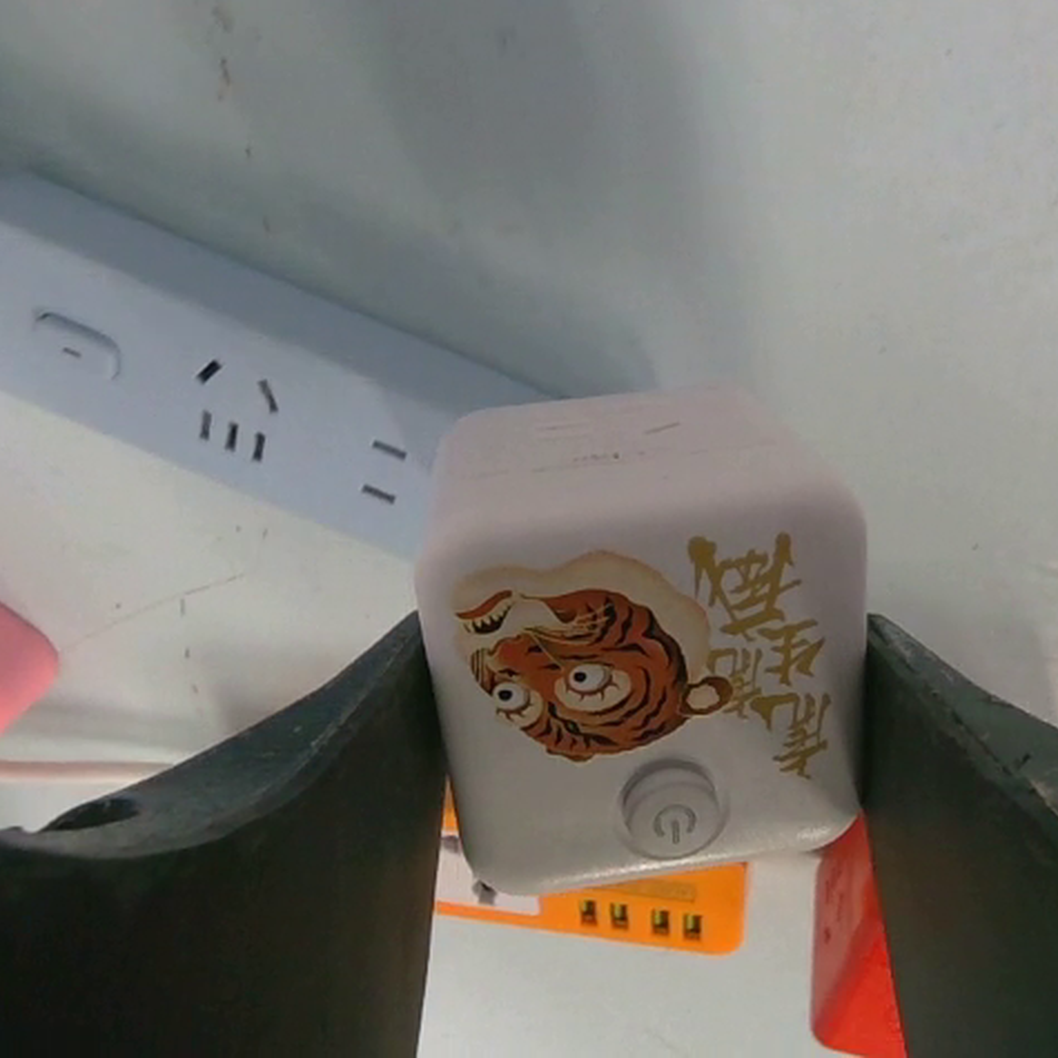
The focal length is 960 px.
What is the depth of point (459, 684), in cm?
11.7
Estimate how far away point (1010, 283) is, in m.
0.20
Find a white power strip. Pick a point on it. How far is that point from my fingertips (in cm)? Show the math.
Where the fingertips would meet: at (659, 638), depth ≈ 14.9 cm
White power strip: at (87, 310), depth ≈ 20.4 cm
Ahead = object depth - fingertip depth = 20.4 - 14.9 = 5.5 cm
Right of the fingertips ≈ -12.3 cm
Down from the fingertips ≈ -6.4 cm
Straight-line distance = √(ahead² + right² + down²) = √(5.5² + (-12.3)² + (-6.4)²) = 14.9 cm
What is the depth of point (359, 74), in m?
0.19
